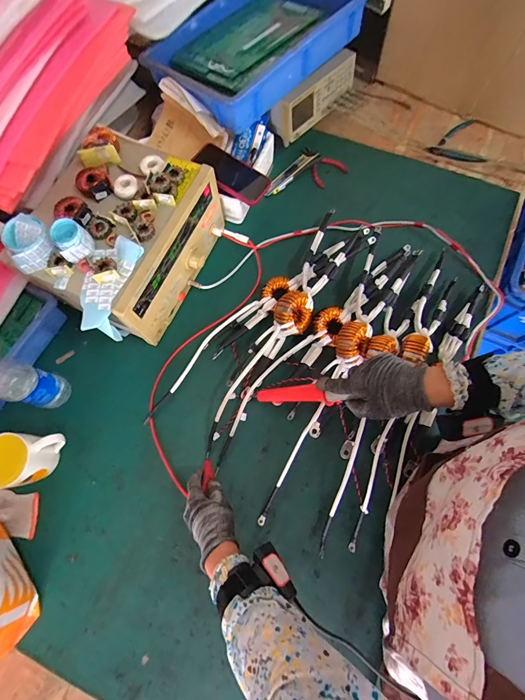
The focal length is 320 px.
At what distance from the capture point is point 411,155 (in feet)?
2.709

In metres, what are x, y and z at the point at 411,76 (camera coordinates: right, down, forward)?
(0.405, -0.743, 0.882)

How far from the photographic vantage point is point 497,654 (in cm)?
18.6

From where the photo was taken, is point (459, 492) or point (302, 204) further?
point (302, 204)

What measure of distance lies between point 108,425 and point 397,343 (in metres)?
0.580

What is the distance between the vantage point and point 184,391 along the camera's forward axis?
63.9 centimetres

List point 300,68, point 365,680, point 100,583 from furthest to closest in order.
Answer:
1. point 300,68
2. point 100,583
3. point 365,680

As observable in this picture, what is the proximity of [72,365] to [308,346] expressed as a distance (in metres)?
0.482

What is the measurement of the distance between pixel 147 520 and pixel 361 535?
0.373m

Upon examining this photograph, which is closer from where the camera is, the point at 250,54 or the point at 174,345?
the point at 174,345

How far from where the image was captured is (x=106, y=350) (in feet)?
2.199

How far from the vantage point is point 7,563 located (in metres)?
0.500

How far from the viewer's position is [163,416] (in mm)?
623

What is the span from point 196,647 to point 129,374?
0.481m

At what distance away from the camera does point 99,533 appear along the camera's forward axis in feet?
1.865

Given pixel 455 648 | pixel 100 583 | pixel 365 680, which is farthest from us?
pixel 100 583

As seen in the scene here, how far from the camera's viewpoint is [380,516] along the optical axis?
0.561 m

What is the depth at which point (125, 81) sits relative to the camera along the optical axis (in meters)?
0.712

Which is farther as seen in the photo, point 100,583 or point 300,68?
point 300,68

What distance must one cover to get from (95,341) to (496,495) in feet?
2.256

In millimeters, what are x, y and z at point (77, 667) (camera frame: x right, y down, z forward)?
(-293, 502, 513)

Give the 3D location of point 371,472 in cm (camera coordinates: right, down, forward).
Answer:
(19.4, 21.9, 57.8)

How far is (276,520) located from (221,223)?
1.984 ft
